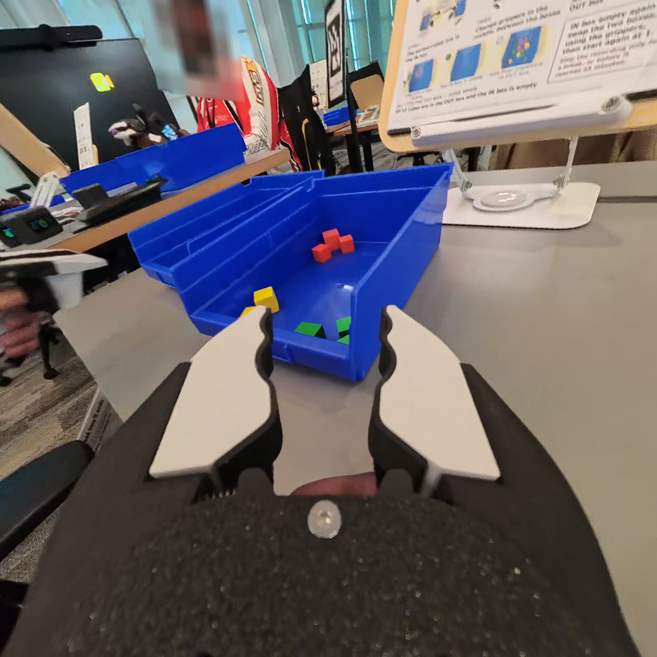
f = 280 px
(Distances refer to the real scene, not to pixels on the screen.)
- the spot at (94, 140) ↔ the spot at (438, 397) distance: 426.2 cm
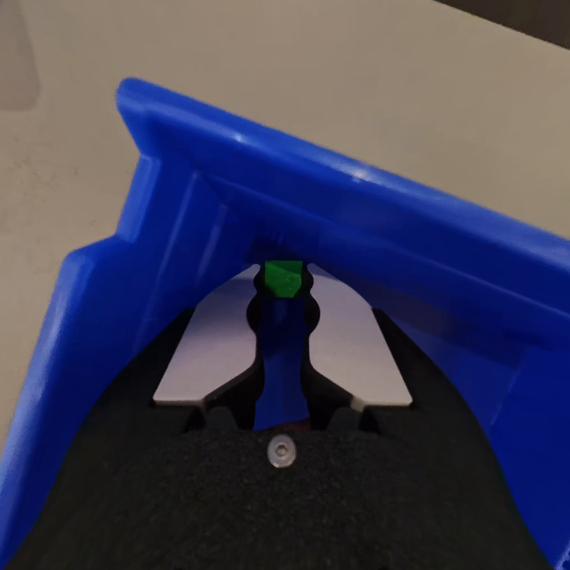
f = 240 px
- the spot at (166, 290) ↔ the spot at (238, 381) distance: 3.8 cm
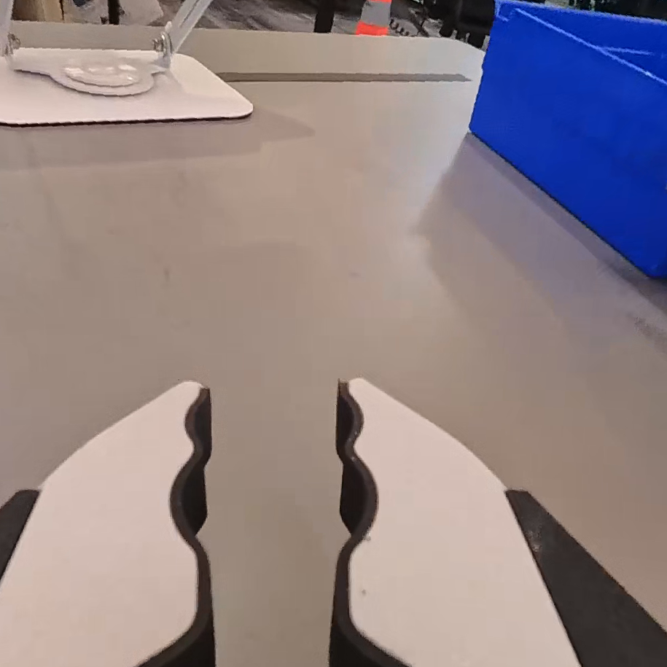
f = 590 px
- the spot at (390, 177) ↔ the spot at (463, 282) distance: 14.8 cm
